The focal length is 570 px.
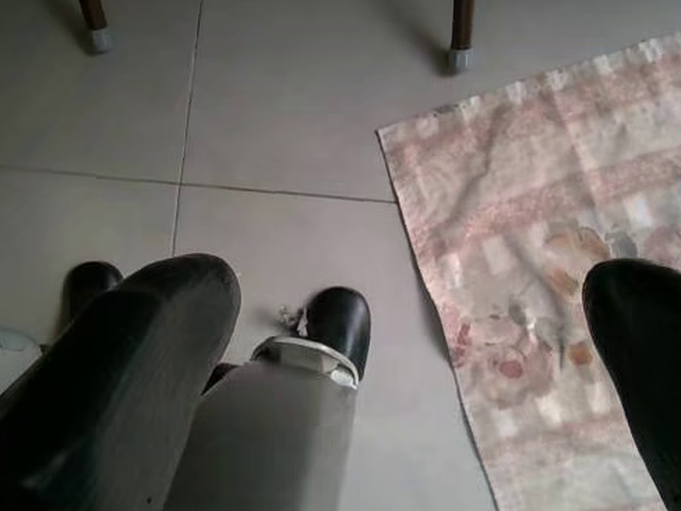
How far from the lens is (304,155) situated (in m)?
0.633

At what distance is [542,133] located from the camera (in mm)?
603

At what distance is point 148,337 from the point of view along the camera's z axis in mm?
71

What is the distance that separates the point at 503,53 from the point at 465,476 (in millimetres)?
463

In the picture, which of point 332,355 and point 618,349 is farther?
point 332,355

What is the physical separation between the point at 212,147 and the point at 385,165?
0.200 m

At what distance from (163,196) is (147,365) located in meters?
0.617

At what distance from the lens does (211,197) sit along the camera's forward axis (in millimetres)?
646

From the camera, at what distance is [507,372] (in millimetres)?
606

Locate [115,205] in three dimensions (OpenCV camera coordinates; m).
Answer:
(-0.262, -0.059, 0.661)

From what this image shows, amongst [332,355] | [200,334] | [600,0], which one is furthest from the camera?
[600,0]

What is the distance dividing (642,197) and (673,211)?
3.5 cm

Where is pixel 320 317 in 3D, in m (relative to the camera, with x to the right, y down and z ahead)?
(-0.021, 0.065, 0.610)

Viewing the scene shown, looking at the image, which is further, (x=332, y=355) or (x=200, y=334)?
(x=332, y=355)

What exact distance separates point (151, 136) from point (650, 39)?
1.886 feet

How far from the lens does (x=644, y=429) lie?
0.084 meters

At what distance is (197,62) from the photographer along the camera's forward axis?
64.7 centimetres

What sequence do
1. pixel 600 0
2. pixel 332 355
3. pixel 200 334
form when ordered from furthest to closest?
pixel 600 0 > pixel 332 355 > pixel 200 334

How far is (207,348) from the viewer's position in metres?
0.093

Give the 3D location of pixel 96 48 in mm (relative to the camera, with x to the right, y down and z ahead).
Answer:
(-288, -245, 658)

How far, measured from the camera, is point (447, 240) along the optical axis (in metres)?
0.614

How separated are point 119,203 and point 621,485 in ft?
2.075

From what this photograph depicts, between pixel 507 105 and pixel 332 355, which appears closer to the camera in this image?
pixel 332 355
